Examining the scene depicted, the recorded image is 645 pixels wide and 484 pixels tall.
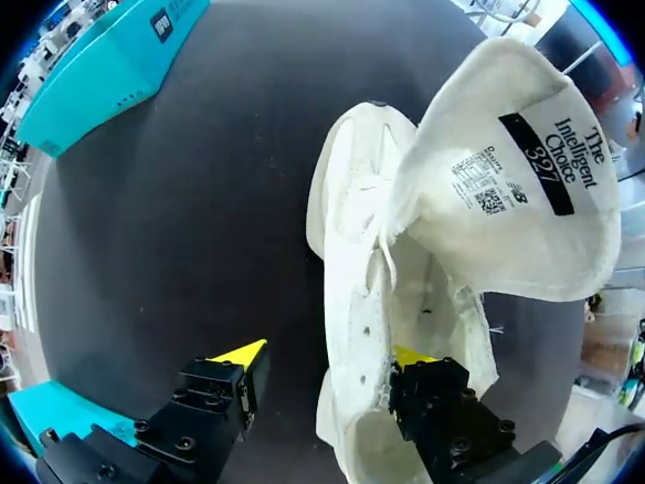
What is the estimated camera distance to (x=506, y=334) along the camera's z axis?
179 mm

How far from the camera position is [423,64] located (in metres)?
0.23

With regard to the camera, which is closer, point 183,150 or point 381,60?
point 183,150

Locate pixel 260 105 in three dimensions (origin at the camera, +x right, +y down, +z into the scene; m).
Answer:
(-0.064, -0.141, 0.206)

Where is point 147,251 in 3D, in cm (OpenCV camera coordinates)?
(-16.7, 0.6, 17.8)

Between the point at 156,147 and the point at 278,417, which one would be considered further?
the point at 156,147

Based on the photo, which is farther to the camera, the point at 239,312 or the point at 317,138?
the point at 317,138

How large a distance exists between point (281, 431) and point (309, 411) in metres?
0.04

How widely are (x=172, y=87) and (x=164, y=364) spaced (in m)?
0.33

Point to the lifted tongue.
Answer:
[515, 192]

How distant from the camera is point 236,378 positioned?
0.07 metres

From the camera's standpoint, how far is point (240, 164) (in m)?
0.19

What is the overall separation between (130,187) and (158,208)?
5.8 centimetres

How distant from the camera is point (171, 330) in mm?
168

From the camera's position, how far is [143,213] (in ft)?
0.60

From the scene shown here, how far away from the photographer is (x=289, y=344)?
0.564 ft

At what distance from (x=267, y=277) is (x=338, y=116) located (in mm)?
165

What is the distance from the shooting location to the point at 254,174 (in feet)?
0.63
